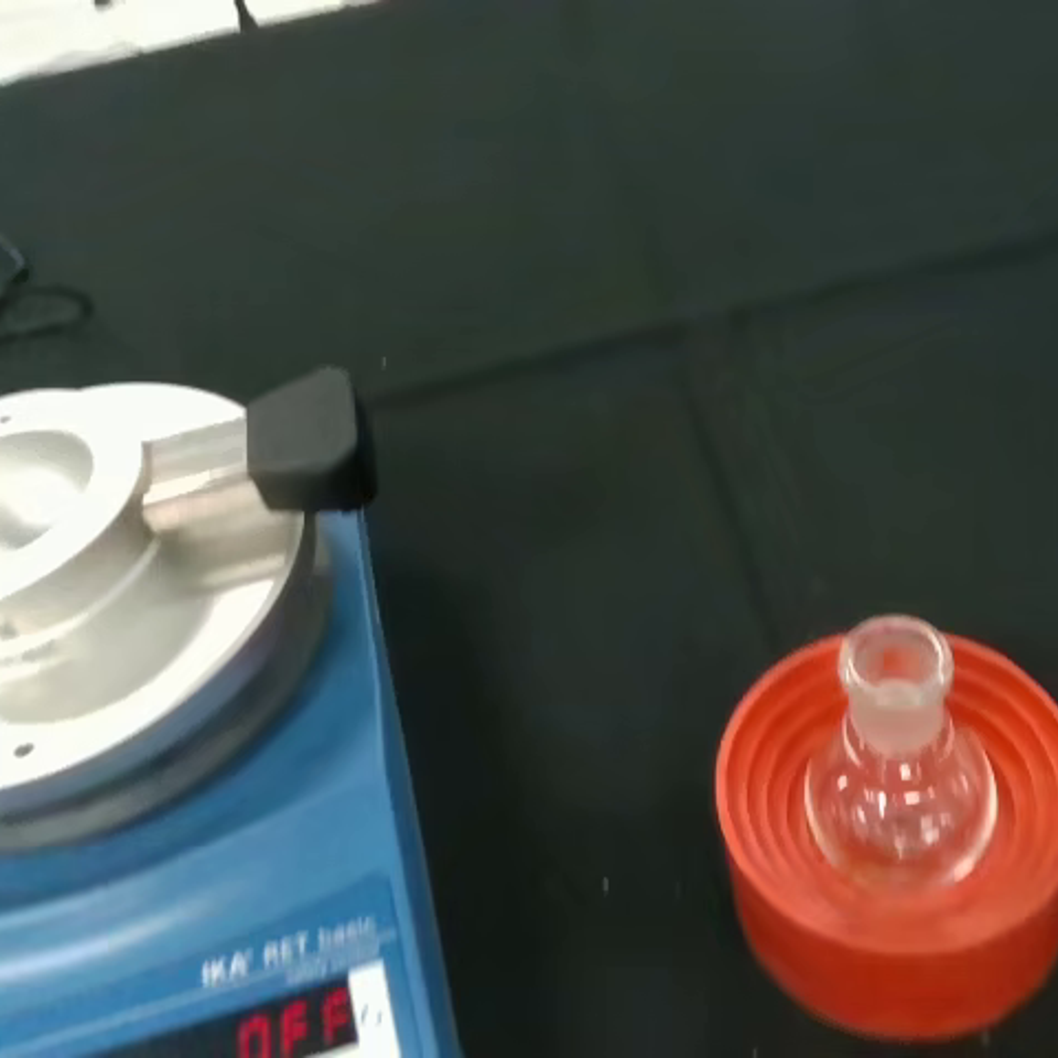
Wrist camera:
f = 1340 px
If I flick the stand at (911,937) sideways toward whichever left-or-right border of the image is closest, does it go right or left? Right.
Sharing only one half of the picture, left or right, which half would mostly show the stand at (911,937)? Right.
